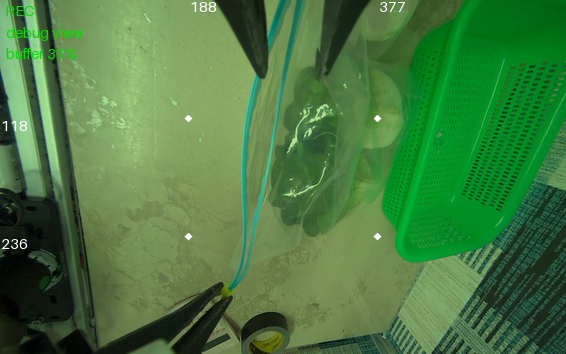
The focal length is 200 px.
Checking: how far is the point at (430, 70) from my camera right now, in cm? 26.1 cm
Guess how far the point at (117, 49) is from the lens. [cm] 21.9 cm
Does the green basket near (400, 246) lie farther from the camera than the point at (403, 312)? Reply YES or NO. NO
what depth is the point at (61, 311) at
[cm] 30.2 cm
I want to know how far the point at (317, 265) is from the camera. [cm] 42.8 cm
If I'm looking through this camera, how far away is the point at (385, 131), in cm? 26.9 cm
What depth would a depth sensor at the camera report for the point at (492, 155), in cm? 37.8 cm
